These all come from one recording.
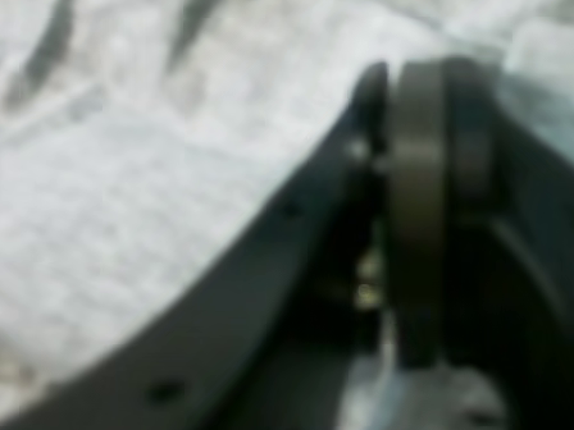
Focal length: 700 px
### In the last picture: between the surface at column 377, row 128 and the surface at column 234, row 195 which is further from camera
From the camera's viewpoint, the farther of the surface at column 377, row 128 and the surface at column 234, row 195 is the surface at column 234, row 195.

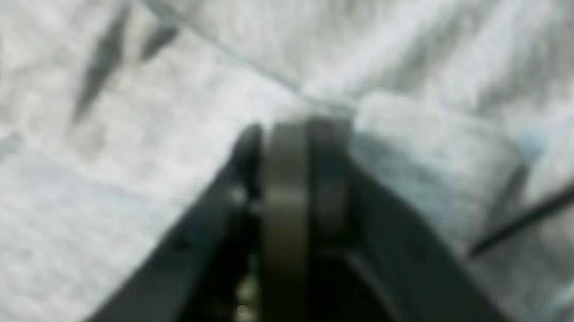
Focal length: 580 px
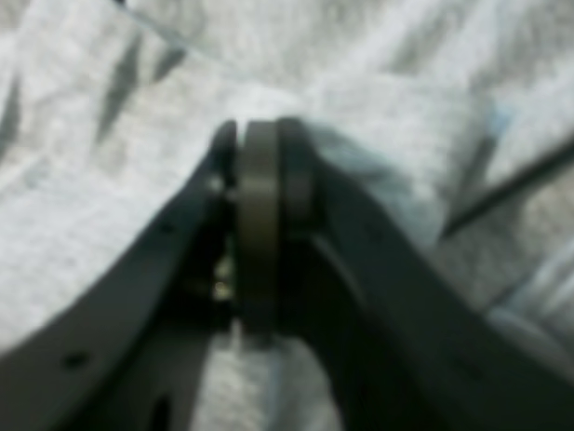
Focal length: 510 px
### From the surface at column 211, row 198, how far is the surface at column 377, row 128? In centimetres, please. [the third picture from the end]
distance from the surface at column 211, row 198 to the surface at column 377, row 128 is roughly 4.9 centimeters

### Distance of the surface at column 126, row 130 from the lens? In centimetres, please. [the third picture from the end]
The depth of the surface at column 126, row 130 is 15.4 centimeters.

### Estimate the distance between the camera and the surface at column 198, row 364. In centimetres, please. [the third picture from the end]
The distance between the camera and the surface at column 198, row 364 comes out to 6.7 centimeters.

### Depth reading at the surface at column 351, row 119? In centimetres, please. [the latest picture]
In camera coordinates, the surface at column 351, row 119 has a depth of 11.5 centimeters.

